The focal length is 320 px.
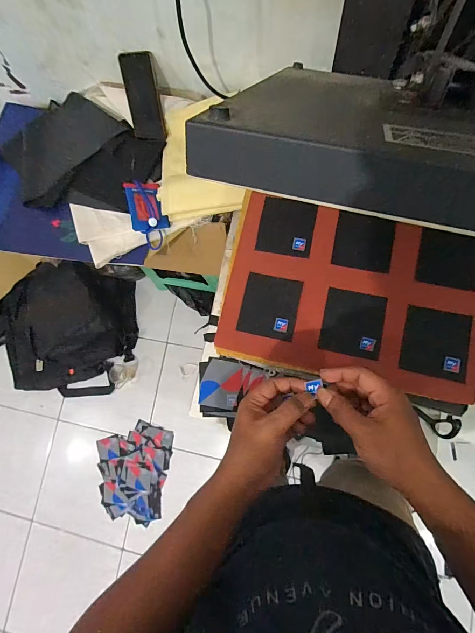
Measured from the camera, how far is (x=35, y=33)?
2.192ft

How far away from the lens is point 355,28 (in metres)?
0.445

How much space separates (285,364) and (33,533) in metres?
1.405

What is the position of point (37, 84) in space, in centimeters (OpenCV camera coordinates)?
(-49.1, -57.0, 78.2)

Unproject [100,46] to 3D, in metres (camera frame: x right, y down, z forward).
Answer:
(-0.303, -0.597, 0.704)

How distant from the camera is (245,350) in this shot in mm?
507

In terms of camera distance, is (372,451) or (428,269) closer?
(372,451)

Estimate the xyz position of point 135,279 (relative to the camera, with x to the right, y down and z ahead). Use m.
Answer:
(-0.418, -0.151, 1.301)

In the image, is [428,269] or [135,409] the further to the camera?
[135,409]

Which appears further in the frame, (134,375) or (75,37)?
(134,375)

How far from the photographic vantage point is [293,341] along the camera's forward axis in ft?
1.612

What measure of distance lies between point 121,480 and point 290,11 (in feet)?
4.705

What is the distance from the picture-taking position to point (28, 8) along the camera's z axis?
627mm

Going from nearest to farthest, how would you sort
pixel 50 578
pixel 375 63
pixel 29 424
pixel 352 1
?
pixel 352 1, pixel 375 63, pixel 50 578, pixel 29 424

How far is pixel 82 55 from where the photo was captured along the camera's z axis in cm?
70.7

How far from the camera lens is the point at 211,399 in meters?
0.641

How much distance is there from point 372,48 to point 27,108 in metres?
0.852

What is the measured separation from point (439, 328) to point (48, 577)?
1649mm

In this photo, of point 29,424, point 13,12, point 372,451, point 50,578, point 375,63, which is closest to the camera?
point 372,451

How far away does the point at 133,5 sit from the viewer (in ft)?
2.240

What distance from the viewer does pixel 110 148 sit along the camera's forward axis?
0.752 m

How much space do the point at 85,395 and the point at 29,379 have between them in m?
0.233

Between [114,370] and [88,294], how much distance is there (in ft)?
1.073
